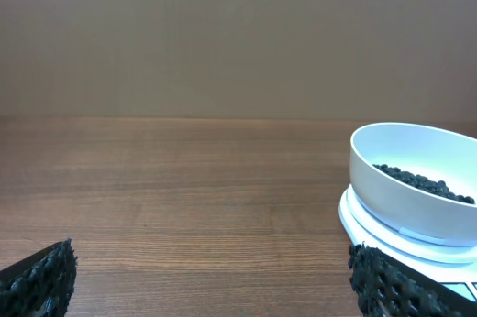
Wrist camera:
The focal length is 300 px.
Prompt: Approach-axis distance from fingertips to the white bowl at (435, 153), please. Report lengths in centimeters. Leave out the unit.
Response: 25.7

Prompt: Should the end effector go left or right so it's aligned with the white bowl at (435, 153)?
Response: right

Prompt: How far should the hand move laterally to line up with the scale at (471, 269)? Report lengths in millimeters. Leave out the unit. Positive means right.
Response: 234

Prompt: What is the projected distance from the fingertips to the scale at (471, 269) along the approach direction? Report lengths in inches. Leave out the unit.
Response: 5.1

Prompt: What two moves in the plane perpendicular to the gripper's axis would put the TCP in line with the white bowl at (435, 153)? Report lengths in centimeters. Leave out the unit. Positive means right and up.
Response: (26.4, -8.6)

